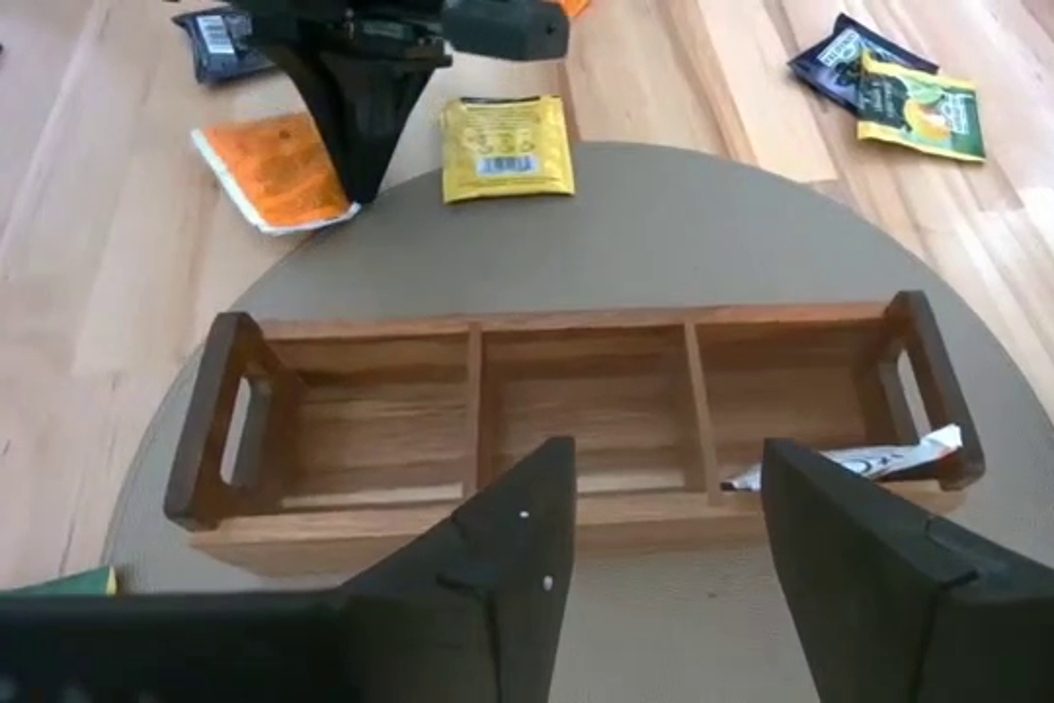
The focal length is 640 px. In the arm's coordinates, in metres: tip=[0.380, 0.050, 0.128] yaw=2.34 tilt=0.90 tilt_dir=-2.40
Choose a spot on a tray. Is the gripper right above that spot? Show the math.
Tray: at (565, 409)
Going straight down, the gripper lands at: (634, 602)
Offset right in the image ~ -0.027 m
Offset up in the image ~ 0.072 m
Image right, in the arm's axes = (cos(yaw), sin(yaw)) = (cos(2.34), sin(2.34)) = (-0.696, 0.718)
Image up, in the arm's axes = (-sin(yaw), cos(yaw)) = (-0.718, -0.696)
Move = offset right * image right + offset up * image up = -0.027 * (-0.696, 0.718) + 0.072 * (-0.718, -0.696) = (-0.033, -0.069) m
New position = tip + move = (0.380, 0.050) + (-0.033, -0.069) = (0.347, -0.019) m
Length of the move = sqrt((-0.033)**2 + (-0.069)**2) = 0.076 m
Lined up (within 0.02 m)? 0.076 >= 0.02, so no
